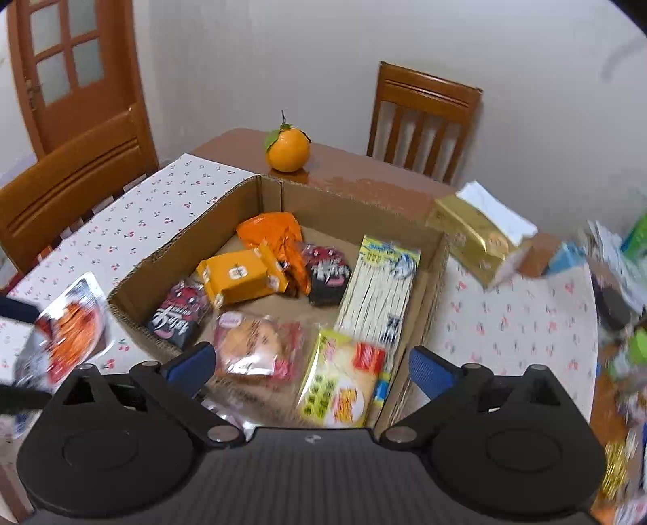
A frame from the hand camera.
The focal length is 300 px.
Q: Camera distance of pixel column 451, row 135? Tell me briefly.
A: 952 millimeters or so.
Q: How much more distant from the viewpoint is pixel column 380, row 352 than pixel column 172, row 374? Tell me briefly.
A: 145 millimeters more distance.
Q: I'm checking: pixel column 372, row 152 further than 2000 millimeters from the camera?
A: no
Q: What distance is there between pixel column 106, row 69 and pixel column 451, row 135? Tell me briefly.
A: Roughly 1970 millimeters in a straight line.
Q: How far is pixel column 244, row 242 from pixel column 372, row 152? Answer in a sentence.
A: It comes to 936 millimeters.
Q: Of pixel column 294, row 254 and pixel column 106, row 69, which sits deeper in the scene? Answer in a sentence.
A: Pixel column 106, row 69 is further.
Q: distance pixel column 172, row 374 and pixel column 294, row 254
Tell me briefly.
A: Around 248 millimeters, point to point.
